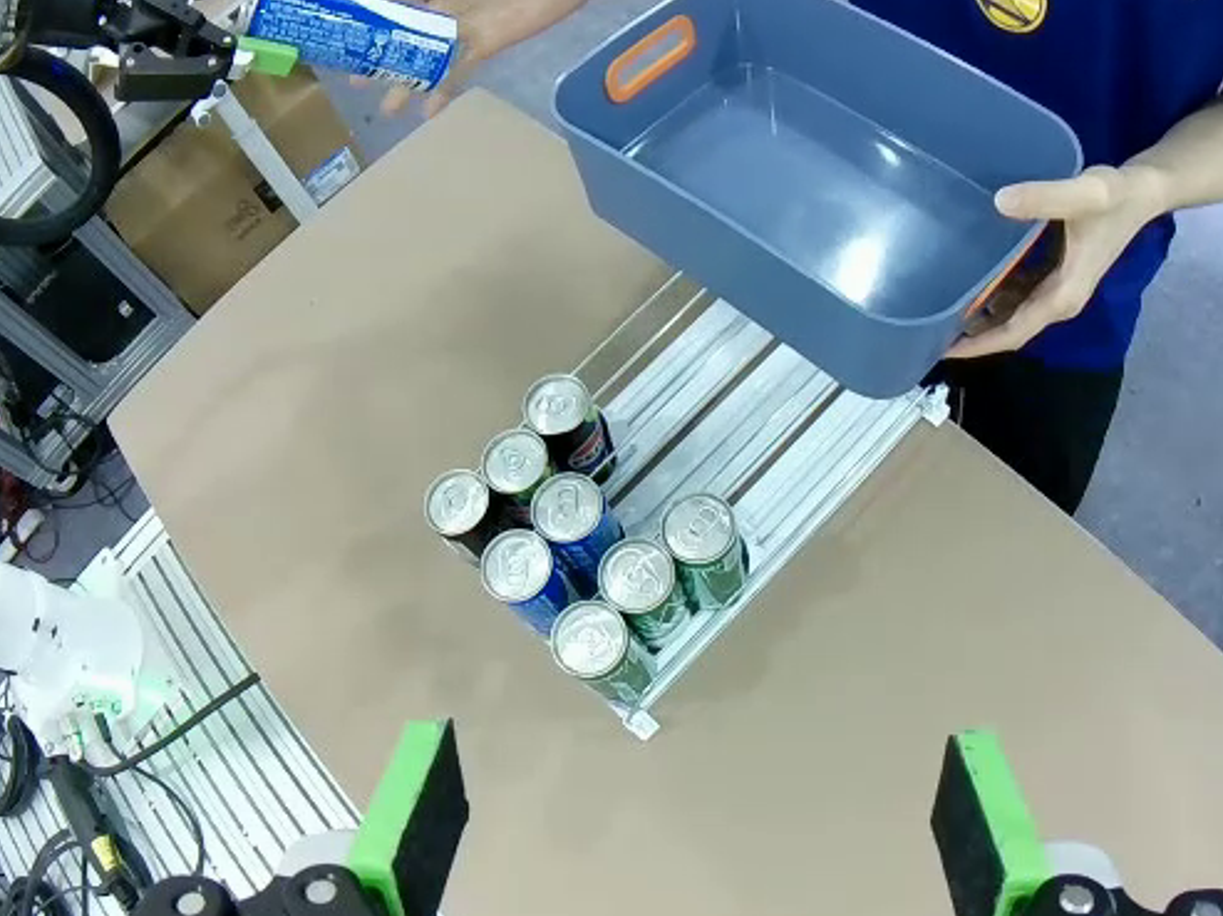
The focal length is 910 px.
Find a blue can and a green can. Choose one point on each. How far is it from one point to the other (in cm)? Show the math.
Blue can: pixel (524, 577), depth ~ 60.5 cm
Green can: pixel (700, 532), depth ~ 60.3 cm
Offset across the image ~ 12.3 cm
Depth offset = 60.5 - 60.3 = 0.2 cm
Total distance = sqrt(offset across the image**2 + depth offset**2) = sqrt(12.3**2 + 0.2**2) = 12.3 cm
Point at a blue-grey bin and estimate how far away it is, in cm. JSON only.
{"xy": [804, 155], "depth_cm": 58.9}
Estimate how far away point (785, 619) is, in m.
0.714
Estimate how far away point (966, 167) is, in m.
0.546
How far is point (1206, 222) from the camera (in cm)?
178.8
